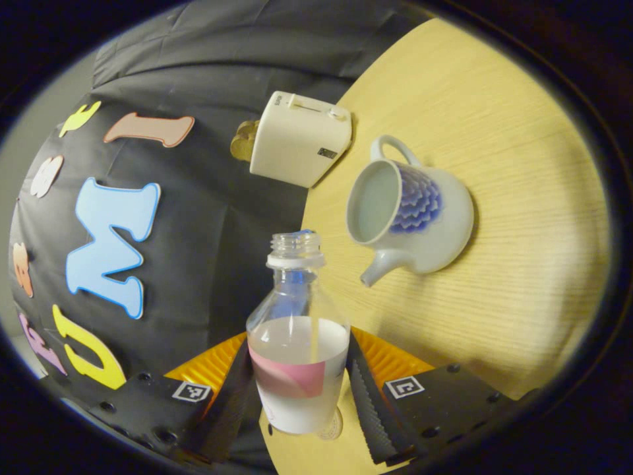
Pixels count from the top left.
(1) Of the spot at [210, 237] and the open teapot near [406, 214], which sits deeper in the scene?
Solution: the spot at [210, 237]
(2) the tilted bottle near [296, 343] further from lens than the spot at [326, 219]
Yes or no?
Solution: no
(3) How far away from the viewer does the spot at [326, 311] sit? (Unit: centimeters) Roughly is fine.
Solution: ~11 centimeters
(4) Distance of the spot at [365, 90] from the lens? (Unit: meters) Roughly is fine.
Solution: ~0.31 meters
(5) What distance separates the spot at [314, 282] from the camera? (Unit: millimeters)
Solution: ~109 millimeters
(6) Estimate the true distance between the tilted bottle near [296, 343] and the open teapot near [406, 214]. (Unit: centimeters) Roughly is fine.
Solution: ~9 centimeters
